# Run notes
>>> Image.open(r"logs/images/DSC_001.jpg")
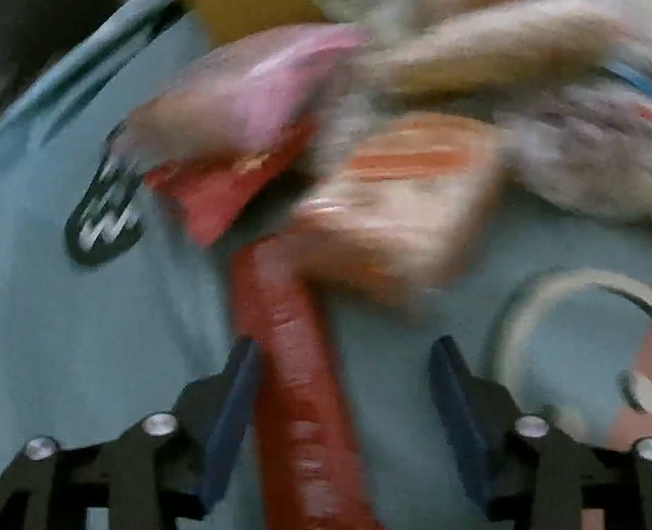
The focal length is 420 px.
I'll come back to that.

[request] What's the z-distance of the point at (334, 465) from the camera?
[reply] 0.102 m
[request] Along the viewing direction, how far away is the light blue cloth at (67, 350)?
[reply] 0.172 m
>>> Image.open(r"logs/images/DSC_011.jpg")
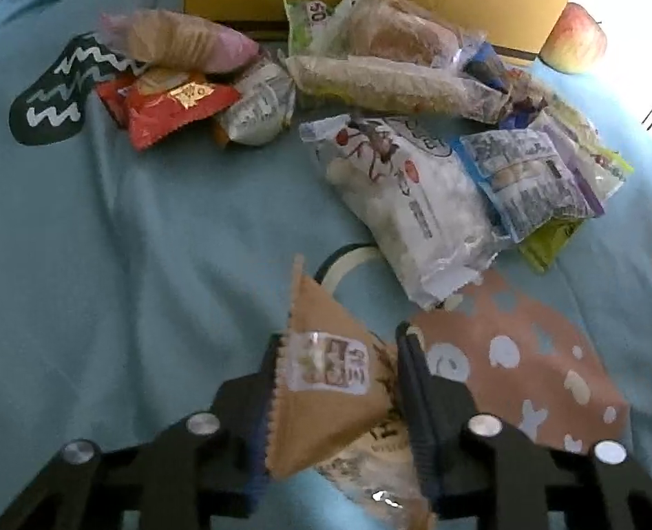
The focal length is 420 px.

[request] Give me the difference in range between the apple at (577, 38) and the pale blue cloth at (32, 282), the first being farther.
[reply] 0.154 m
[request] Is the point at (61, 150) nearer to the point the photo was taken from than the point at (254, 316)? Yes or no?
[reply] no
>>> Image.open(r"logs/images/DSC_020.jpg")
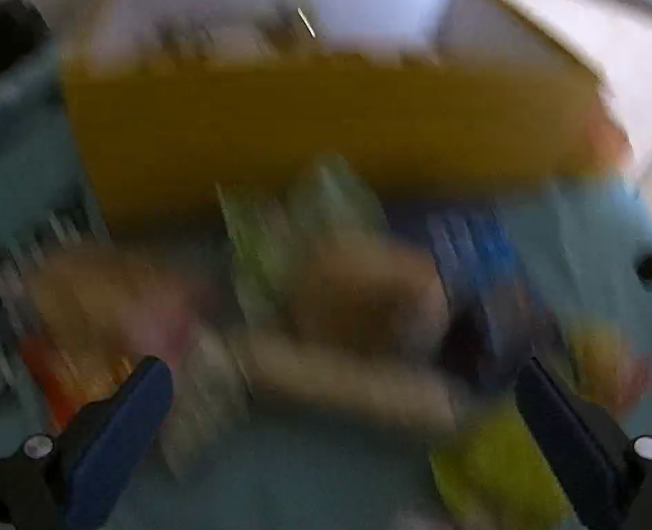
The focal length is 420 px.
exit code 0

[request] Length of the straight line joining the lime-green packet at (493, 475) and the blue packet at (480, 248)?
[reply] 0.123 m
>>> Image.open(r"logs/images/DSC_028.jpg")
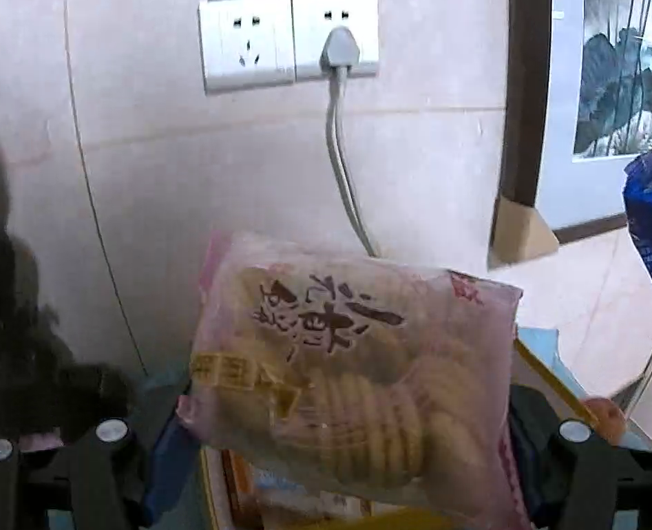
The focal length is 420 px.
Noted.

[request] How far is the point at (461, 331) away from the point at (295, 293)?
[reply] 0.037 m
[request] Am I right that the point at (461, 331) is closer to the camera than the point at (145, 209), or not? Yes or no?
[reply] yes
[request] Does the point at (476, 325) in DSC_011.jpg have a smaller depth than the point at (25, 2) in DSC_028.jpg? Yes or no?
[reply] yes
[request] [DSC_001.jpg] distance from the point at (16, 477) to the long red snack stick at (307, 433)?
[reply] 0.074 m
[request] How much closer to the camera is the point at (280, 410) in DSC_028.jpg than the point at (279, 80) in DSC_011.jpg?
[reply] 0.130 m
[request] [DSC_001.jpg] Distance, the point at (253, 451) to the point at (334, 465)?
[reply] 0.033 m
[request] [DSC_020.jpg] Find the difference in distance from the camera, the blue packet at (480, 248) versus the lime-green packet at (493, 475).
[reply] 0.048 m
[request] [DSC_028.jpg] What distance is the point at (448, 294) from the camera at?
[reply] 0.089 m
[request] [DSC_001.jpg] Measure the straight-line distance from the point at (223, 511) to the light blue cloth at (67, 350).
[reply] 0.113 m
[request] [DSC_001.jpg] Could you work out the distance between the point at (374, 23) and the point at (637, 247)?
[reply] 0.162 m
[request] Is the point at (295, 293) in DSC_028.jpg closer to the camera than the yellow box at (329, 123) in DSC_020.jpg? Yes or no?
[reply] yes
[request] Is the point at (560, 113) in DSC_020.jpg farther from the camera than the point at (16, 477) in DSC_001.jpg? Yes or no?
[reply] yes
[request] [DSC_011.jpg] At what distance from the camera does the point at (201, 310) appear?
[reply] 0.173 m
